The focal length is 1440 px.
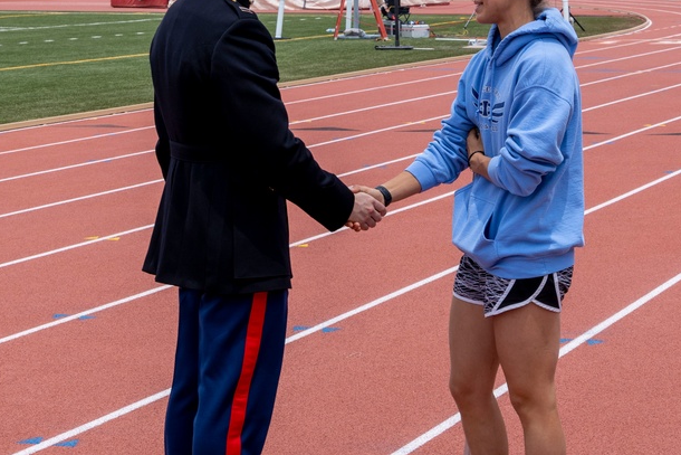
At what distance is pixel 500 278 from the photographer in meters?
4.07

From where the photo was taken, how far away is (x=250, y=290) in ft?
13.0

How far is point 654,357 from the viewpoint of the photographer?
660cm

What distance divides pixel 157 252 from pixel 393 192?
72 cm

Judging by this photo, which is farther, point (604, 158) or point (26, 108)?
point (26, 108)

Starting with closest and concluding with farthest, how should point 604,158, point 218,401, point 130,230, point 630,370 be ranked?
point 218,401, point 630,370, point 130,230, point 604,158

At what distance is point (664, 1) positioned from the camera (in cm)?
4571

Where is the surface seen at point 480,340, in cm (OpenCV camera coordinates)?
(41, 33, 419)

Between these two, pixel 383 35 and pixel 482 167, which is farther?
pixel 383 35

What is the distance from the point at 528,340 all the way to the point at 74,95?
51.4 ft

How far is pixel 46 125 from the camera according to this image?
16037 millimetres

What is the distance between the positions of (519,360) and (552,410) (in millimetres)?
215

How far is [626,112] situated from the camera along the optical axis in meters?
16.5

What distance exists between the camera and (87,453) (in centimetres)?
546

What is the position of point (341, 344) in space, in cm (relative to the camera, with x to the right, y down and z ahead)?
(0, 56, 693)

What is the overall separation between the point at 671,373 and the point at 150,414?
2.28 meters

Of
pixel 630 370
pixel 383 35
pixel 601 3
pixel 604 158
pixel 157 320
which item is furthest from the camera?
pixel 601 3

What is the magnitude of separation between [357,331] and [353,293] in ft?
2.76

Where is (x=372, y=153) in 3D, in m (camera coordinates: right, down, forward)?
(0.30, -0.70, 13.59)

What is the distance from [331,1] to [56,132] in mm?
26594

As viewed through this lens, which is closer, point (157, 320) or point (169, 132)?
point (169, 132)

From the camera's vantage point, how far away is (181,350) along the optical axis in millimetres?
4148

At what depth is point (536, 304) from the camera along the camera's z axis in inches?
160
